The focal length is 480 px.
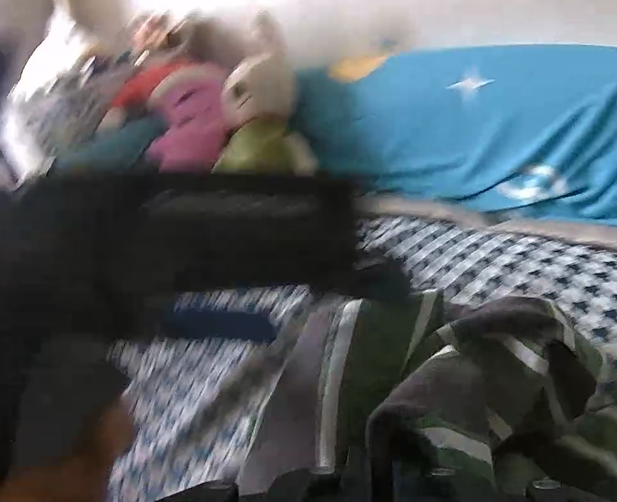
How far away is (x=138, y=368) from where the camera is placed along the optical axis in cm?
38.9

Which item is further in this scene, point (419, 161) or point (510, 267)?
point (419, 161)

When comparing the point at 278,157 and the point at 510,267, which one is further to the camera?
the point at 278,157

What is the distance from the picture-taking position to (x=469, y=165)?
464 millimetres

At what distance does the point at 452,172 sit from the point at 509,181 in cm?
6.7

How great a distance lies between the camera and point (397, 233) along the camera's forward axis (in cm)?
45.7

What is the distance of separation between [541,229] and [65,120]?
0.739 meters

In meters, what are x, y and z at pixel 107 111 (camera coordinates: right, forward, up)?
(-0.351, 0.763, 0.251)

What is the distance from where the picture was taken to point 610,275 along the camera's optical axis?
0.308 meters

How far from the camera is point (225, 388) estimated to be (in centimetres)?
32.4

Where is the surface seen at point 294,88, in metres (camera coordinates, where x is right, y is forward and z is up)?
(-0.023, 0.627, 0.220)

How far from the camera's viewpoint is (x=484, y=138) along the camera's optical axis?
0.446m

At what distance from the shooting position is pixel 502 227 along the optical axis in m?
0.420

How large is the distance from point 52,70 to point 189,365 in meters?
0.754

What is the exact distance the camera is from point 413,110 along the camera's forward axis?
506 millimetres

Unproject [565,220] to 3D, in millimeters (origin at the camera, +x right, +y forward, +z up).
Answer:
(227, 388, 35)

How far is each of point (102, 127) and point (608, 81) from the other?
717 millimetres

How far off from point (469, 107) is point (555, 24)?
0.138m

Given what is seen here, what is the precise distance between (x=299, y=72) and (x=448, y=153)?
0.926 ft

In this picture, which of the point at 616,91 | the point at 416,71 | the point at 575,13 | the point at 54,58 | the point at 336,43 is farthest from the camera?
the point at 54,58

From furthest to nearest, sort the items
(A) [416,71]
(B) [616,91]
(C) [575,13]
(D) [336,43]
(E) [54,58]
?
1. (E) [54,58]
2. (D) [336,43]
3. (A) [416,71]
4. (C) [575,13]
5. (B) [616,91]

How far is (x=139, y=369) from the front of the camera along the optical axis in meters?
0.388

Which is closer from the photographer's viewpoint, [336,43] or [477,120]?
[477,120]
